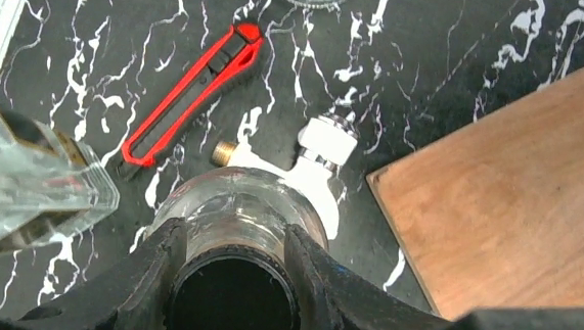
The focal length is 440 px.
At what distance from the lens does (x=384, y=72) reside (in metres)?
0.36

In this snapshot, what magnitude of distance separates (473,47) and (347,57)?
0.334 ft

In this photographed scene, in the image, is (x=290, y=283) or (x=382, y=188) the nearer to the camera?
(x=290, y=283)

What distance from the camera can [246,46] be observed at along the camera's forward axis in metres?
0.34

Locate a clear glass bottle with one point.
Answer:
(245,210)

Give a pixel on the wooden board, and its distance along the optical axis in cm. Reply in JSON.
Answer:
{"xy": [523, 206], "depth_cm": 35.1}

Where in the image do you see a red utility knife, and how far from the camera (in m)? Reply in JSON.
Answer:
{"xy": [192, 96], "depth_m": 0.332}

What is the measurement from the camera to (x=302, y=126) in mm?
352

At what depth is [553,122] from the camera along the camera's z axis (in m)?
0.36

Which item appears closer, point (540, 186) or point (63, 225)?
point (63, 225)

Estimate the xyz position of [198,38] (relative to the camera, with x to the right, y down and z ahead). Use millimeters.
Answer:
(-75, -101, 351)

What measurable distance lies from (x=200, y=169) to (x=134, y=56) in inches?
4.15

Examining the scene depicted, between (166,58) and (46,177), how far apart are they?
0.17 metres

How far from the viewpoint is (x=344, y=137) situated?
326 mm

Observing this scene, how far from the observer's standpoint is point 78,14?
1.123 ft

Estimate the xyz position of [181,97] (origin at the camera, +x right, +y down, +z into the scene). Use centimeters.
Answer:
(-8.4, -5.1, 33.0)

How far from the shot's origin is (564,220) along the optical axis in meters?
0.35

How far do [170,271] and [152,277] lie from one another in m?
0.01

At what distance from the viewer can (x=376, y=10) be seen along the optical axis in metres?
0.37
